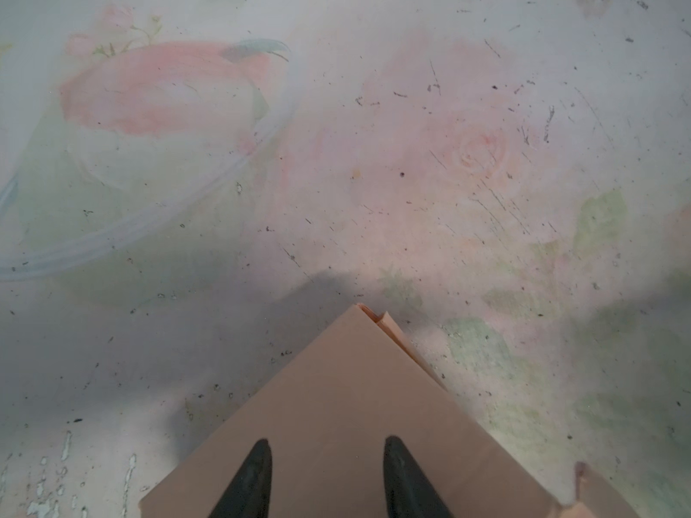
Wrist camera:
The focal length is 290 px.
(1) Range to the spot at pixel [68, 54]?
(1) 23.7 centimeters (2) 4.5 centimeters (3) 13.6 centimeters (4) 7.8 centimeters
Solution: 1
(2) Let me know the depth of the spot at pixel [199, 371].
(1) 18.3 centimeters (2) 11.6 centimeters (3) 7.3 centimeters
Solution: 1
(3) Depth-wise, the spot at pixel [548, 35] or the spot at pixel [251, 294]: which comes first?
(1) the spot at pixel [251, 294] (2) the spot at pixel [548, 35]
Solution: 1
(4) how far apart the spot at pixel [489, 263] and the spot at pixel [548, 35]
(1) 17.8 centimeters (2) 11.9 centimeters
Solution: 1
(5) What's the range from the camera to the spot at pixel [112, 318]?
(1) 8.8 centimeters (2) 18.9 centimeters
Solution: 2
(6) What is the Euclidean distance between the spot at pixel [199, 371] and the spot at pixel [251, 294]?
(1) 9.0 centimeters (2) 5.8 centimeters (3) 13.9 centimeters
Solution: 2
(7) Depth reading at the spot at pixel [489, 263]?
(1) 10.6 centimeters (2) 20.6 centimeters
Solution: 2
